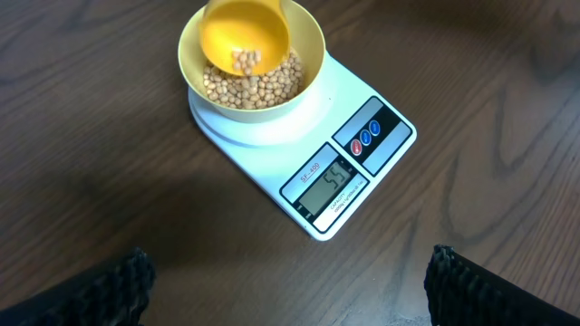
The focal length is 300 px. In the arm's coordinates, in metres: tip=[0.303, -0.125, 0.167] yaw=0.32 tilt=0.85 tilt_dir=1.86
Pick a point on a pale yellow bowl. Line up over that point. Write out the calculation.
Pale yellow bowl: pixel (309, 45)
Going straight down, the gripper lands at: (284, 277)
Gap right in the picture: about 0.019 m
Gap up in the picture: about 0.192 m
Picture right, in the arm's axes = (cos(yaw), sin(yaw)) = (cos(0.32), sin(0.32)) = (0.949, 0.315)
Picture up, in the arm's axes = (-sin(yaw), cos(yaw)) = (-0.315, 0.949)
Move = gap right * picture right + gap up * picture up = 0.019 * (0.949, 0.315) + 0.192 * (-0.315, 0.949) = (-0.042, 0.188) m
Target = tip + move = (0.303, -0.125) + (-0.042, 0.188) = (0.261, 0.063) m
Distance to move = sqrt((-0.042)^2 + 0.188^2) = 0.193 m
Lined up to begin with (within 0.02 m)? 0.193 >= 0.02, so no
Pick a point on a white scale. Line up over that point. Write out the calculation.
White scale: pixel (317, 155)
Going straight down, the gripper lands at: (284, 277)
Gap right in the picture: about 0.029 m
Gap up in the picture: about 0.106 m
Picture right, in the arm's axes = (cos(yaw), sin(yaw)) = (cos(0.32), sin(0.32)) = (0.949, 0.315)
Picture up, in the arm's axes = (-sin(yaw), cos(yaw)) = (-0.315, 0.949)
Move = gap right * picture right + gap up * picture up = 0.029 * (0.949, 0.315) + 0.106 * (-0.315, 0.949) = (-0.006, 0.110) m
Target = tip + move = (0.303, -0.125) + (-0.006, 0.110) = (0.297, -0.015) m
Distance to move = sqrt((-0.006)^2 + 0.110^2) = 0.110 m
Lined up to begin with (within 0.02 m)? 0.110 >= 0.02, so no
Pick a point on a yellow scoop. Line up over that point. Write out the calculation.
Yellow scoop: pixel (245, 23)
Going straight down, the gripper lands at: (284, 277)
Gap right in the picture: about -0.034 m
Gap up in the picture: about 0.175 m
Picture right, in the arm's axes = (cos(yaw), sin(yaw)) = (cos(0.32), sin(0.32)) = (0.949, 0.315)
Picture up, in the arm's axes = (-sin(yaw), cos(yaw)) = (-0.315, 0.949)
Move = gap right * picture right + gap up * picture up = -0.034 * (0.949, 0.315) + 0.175 * (-0.315, 0.949) = (-0.087, 0.155) m
Target = tip + move = (0.303, -0.125) + (-0.087, 0.155) = (0.216, 0.030) m
Distance to move = sqrt((-0.087)^2 + 0.155^2) = 0.178 m
Lined up to begin with (within 0.02 m)? 0.178 >= 0.02, so no
